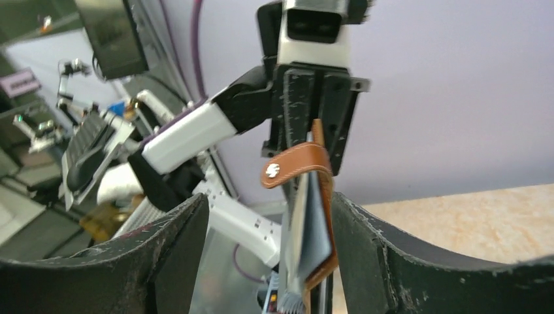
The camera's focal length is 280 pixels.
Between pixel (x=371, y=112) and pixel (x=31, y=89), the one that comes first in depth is pixel (x=371, y=112).
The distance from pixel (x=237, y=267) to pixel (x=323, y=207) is 595 mm.
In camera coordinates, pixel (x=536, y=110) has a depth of 582 mm.
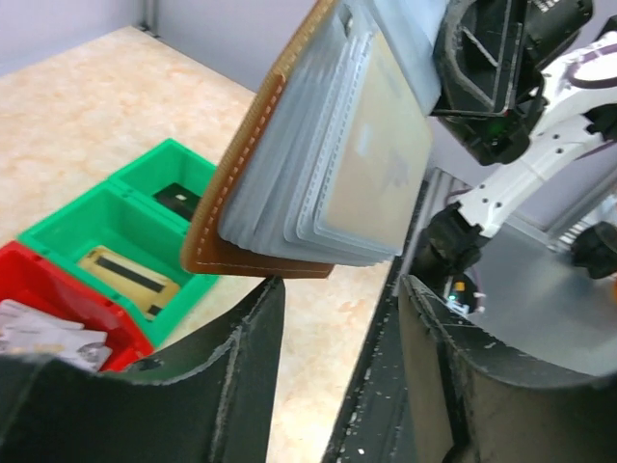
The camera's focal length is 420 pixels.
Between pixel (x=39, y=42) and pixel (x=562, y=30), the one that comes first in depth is pixel (x=562, y=30).
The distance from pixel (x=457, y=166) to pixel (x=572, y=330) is 401 mm.
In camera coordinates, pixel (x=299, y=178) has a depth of 117 mm.
